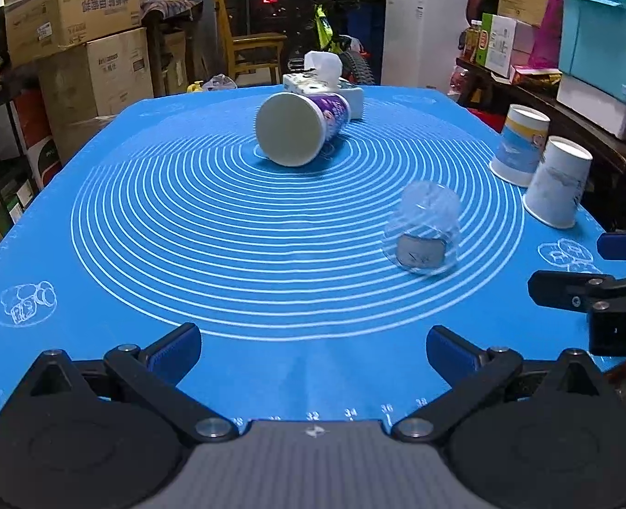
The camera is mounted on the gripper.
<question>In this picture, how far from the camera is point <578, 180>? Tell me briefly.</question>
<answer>Along the camera's viewing axis, point <578, 180> is 10 inches out.</answer>
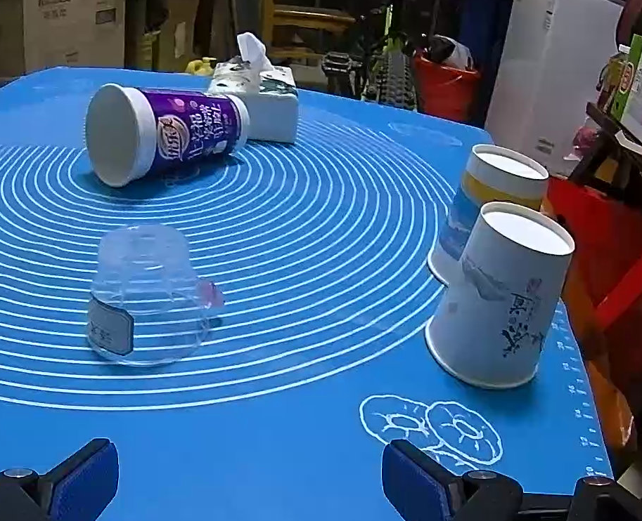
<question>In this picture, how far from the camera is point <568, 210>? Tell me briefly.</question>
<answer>Along the camera's viewing axis, point <568, 210> is 42 inches out.</answer>
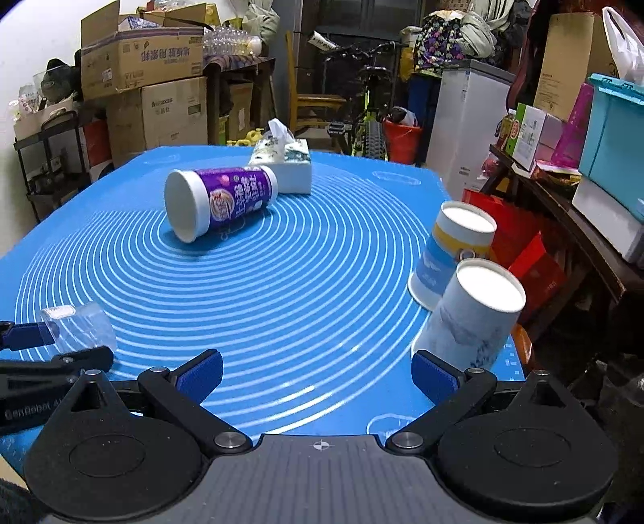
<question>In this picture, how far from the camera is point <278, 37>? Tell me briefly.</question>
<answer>Along the camera's viewing axis, point <278, 37> is 58 inches out.</answer>
